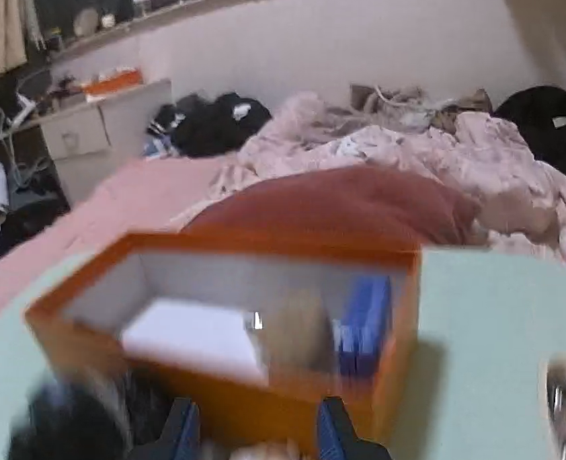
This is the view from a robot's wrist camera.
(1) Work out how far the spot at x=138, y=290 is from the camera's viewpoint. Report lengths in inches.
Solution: 13.2
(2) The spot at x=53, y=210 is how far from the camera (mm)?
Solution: 1631
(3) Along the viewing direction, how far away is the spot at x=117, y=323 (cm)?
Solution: 30.9
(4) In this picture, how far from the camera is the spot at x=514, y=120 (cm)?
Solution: 106.7
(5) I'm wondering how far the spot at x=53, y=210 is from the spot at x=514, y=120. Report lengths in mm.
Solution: 1796
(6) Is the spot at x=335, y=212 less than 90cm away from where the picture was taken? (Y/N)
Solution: Y
